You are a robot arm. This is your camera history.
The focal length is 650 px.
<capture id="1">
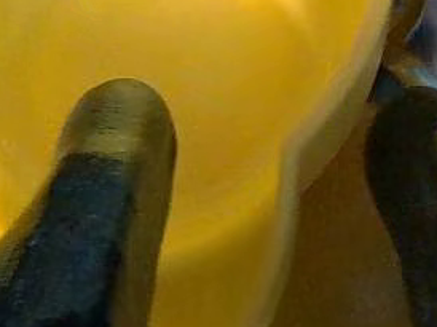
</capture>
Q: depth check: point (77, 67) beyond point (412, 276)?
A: Yes
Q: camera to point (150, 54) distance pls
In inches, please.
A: About 6.4 inches
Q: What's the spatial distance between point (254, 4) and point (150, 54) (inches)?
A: About 1.2 inches
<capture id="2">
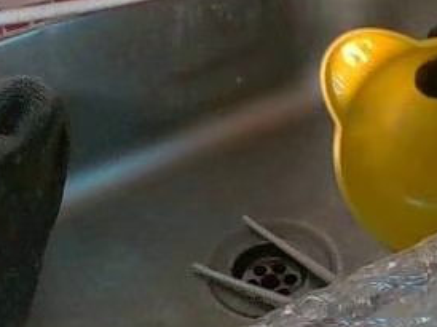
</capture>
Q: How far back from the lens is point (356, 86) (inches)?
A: About 11.3 inches
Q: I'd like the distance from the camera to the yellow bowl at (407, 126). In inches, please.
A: About 11.2 inches
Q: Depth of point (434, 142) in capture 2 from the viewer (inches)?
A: About 11.1 inches
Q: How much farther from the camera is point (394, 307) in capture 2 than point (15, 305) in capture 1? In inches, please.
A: 4.5 inches
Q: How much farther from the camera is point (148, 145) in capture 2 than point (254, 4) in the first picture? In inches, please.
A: 14.1 inches
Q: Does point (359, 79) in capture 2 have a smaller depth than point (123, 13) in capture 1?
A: No
